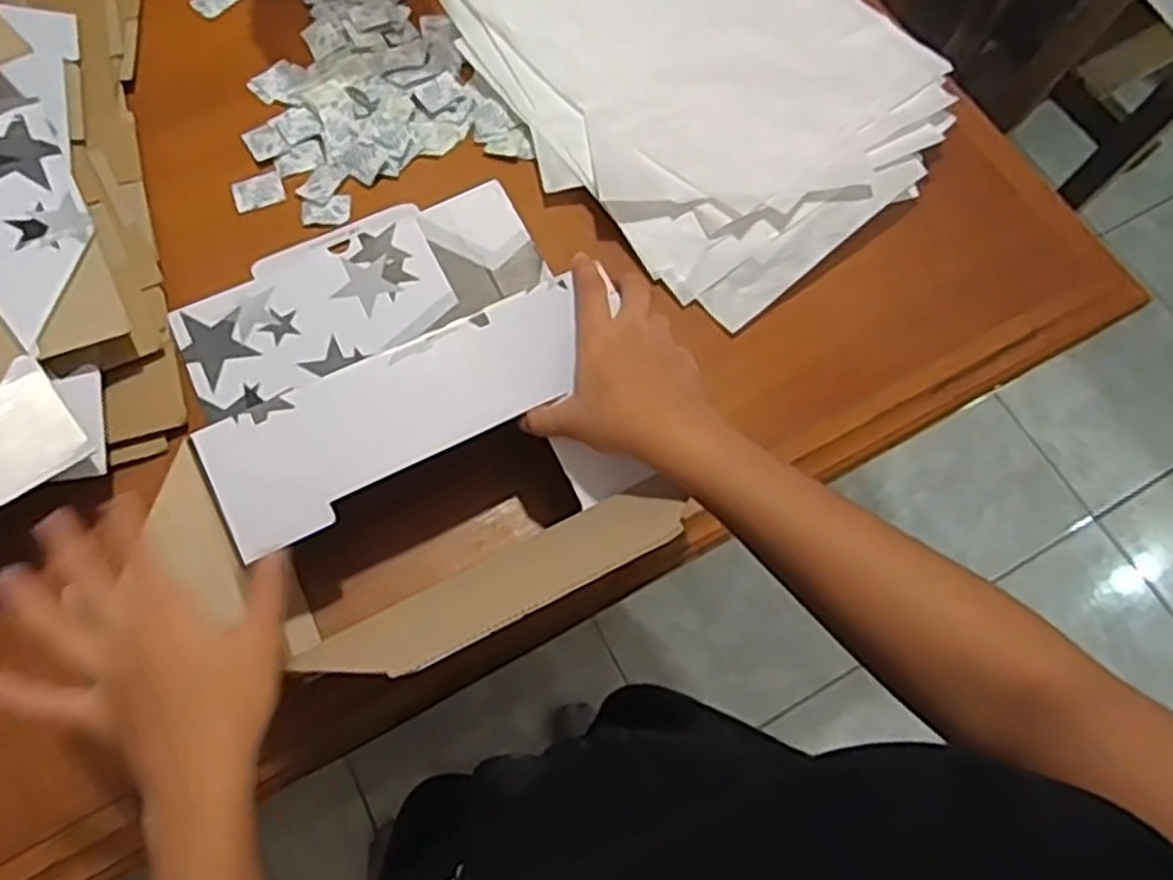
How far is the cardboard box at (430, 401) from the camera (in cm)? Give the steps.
Edge pixels: (150, 528), (575, 314)
True span ≈ 32.8 cm
Apparent span = √((575 - 150)² + (528 - 314)²) = 476 px
Focal length ≈ 860 px
Depth = focal length · true span / apparent span = 860 · 32.8 / 476 = 59.3 cm
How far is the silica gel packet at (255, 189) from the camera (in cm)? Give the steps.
Edge pixels: (233, 200), (283, 183)
True span ≈ 4.3 cm
Apparent span = √((283 - 233)² + (200 - 183)²) = 53 px
Depth = focal length · true span / apparent span = 860 · 4.3 / 53 = 69.8 cm
